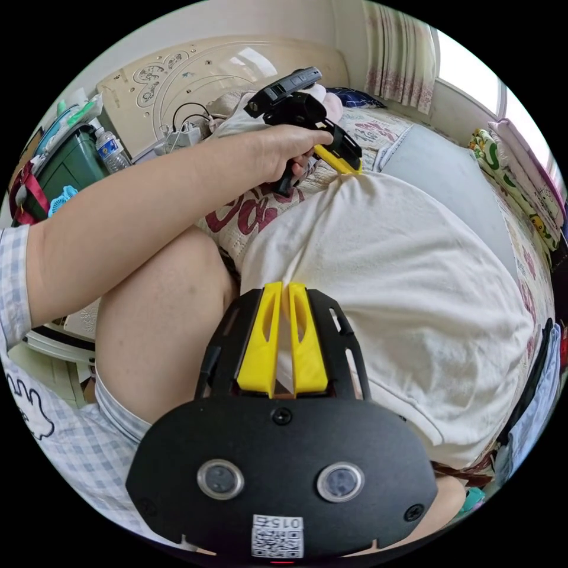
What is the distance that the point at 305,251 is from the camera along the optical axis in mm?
188

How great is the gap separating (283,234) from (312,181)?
0.143 metres

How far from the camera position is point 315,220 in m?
0.204

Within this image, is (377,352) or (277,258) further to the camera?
(277,258)

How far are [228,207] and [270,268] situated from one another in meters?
0.169

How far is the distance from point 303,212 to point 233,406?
227 mm

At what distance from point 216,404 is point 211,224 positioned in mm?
299

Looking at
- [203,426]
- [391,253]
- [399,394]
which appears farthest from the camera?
[391,253]

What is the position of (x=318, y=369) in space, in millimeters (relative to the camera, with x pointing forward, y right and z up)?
(65, 16, -34)

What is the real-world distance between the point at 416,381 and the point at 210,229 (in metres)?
0.368

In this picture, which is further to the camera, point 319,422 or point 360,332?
point 360,332

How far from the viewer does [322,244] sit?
186 mm

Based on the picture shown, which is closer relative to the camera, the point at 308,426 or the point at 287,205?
the point at 308,426

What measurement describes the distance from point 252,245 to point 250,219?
0.193 feet

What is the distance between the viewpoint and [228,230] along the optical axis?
0.258 metres

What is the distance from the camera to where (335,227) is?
192 mm

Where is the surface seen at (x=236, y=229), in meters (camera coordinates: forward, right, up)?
(0.249, -0.071, 0.092)

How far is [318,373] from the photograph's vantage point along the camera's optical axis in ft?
0.209

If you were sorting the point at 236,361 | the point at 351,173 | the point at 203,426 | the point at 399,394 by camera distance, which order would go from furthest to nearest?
1. the point at 351,173
2. the point at 399,394
3. the point at 236,361
4. the point at 203,426

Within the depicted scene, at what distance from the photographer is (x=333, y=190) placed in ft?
0.739

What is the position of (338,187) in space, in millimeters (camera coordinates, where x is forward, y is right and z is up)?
(225, 89, 157)

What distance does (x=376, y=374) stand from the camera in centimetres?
13.4

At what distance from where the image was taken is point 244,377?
0.062 m
